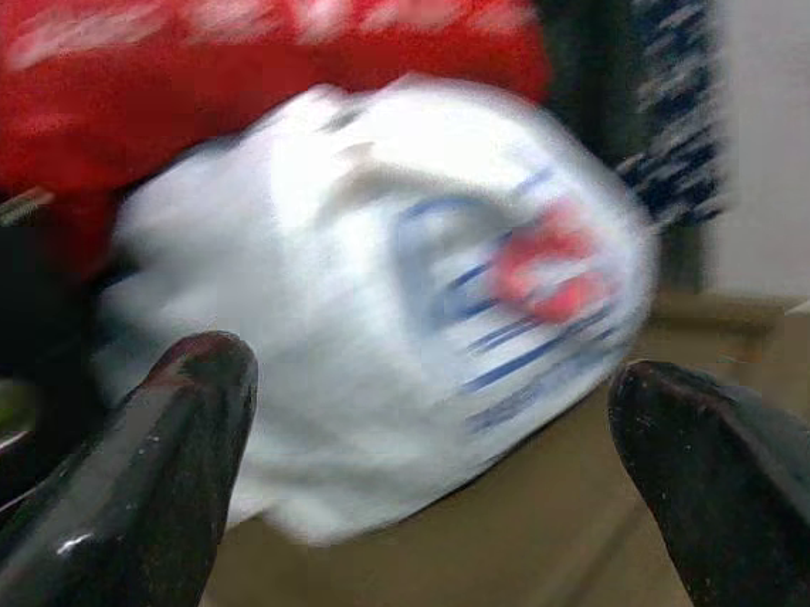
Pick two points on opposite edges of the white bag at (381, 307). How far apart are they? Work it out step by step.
Actual span ≈ 22.6 cm
Endpoints: (250, 130), (495, 460)
Apparent span = √((495 - 250)² + (460 - 130)²) = 411 px
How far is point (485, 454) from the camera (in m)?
0.30
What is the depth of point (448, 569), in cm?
26.3
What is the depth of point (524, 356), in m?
0.30
